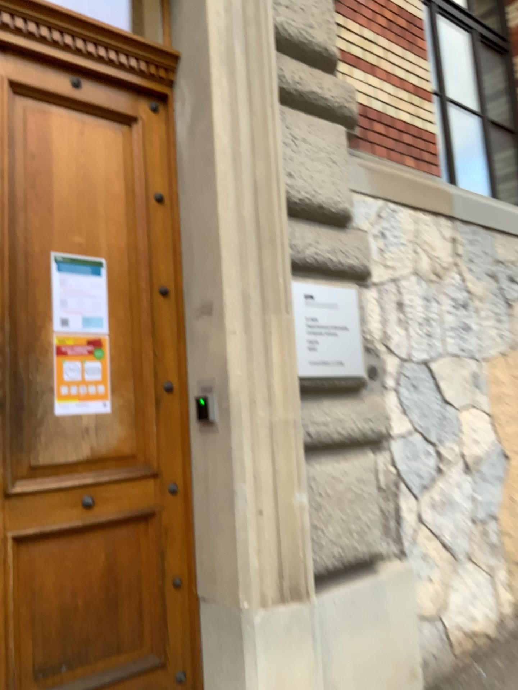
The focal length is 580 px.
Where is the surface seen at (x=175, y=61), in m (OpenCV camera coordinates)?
(-0.36, -1.19, 2.51)

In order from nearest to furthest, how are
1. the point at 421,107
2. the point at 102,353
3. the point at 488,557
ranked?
the point at 102,353 → the point at 488,557 → the point at 421,107

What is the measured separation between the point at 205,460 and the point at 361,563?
0.85m

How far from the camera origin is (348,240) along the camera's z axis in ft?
8.86

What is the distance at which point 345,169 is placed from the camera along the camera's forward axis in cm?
281

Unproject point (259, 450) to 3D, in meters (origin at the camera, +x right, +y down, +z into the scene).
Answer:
(0.00, 0.42, 2.15)

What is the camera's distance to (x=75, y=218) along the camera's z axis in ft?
7.36

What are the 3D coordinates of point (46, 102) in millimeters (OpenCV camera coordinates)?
(-815, -905, 2234)

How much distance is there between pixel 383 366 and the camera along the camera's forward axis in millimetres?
2789

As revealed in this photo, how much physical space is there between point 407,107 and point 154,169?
5.92 feet

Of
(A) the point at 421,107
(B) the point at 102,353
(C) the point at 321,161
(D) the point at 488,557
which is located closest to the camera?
(B) the point at 102,353

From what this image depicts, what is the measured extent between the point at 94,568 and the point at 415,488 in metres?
1.56

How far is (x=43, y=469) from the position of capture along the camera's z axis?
79.9 inches

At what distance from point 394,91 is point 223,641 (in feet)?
9.88

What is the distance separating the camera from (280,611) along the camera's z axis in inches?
81.4

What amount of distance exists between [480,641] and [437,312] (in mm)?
1704

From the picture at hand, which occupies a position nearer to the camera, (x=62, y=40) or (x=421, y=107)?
(x=62, y=40)

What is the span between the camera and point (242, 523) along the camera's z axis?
209 cm

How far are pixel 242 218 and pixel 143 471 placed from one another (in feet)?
3.48

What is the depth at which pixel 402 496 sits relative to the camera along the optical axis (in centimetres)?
277

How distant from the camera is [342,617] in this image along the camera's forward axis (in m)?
2.29

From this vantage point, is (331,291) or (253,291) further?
(331,291)
